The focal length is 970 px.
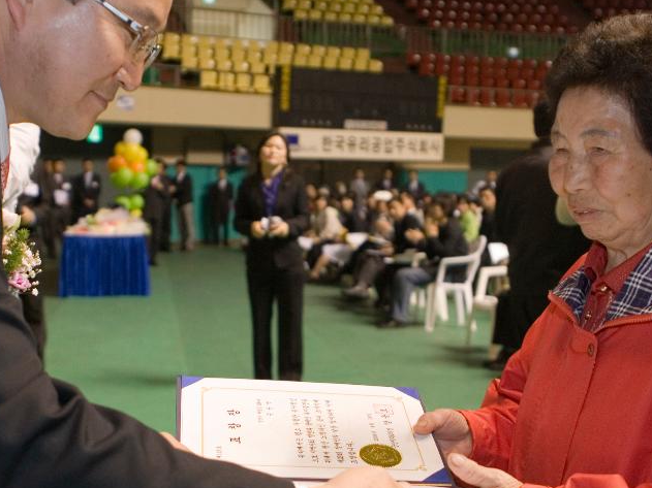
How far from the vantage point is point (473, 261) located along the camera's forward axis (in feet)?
33.5

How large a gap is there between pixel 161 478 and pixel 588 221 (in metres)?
0.84

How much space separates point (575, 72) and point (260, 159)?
210 inches

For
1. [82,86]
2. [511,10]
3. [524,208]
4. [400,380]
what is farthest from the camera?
[511,10]

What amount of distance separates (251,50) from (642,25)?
1888 cm

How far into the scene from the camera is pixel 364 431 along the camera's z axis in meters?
1.55

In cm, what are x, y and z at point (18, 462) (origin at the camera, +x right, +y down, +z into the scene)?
(-34, 24, 105)

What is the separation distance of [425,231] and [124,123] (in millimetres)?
9818

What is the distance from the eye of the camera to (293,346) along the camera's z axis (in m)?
6.67

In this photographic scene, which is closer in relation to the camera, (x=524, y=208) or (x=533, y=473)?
(x=533, y=473)

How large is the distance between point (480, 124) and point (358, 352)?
13.5 metres

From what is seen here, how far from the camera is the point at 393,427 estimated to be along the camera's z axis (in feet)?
5.24

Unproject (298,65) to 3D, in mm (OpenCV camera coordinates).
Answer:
(-582, -3685, 19935)

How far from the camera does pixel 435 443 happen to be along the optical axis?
1597 millimetres

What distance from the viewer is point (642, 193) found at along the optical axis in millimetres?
1545

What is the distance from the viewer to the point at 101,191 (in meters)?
19.7

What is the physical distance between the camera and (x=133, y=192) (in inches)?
516

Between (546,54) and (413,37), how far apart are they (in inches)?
124

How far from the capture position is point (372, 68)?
68.7ft

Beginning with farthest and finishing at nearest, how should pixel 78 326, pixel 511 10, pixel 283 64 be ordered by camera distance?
pixel 511 10
pixel 283 64
pixel 78 326

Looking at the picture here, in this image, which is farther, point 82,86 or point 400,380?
point 400,380

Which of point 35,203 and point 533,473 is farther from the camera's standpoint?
point 35,203

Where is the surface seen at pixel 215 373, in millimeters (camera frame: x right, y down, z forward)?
(-862, 1013, 7485)
